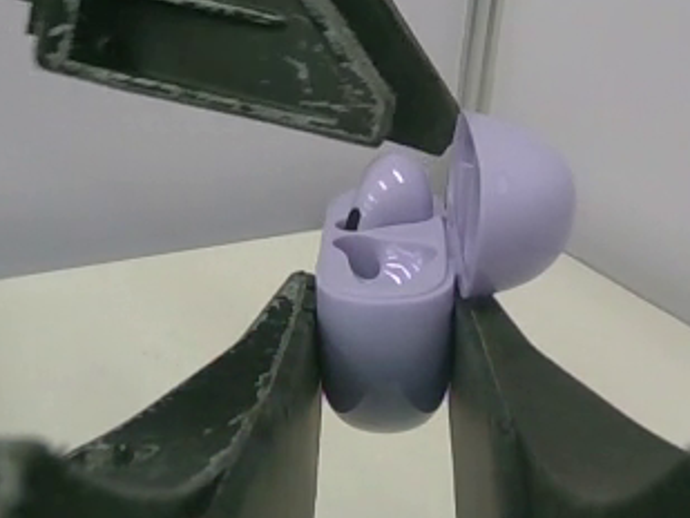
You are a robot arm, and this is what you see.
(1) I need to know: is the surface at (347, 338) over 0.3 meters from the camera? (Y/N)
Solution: N
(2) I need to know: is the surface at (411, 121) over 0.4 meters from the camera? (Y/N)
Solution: N
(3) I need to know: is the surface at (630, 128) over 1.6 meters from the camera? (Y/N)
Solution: N
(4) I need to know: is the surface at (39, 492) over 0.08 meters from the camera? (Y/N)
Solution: N
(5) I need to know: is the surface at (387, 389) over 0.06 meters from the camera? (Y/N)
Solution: Y
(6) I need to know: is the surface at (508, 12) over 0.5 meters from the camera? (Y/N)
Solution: Y
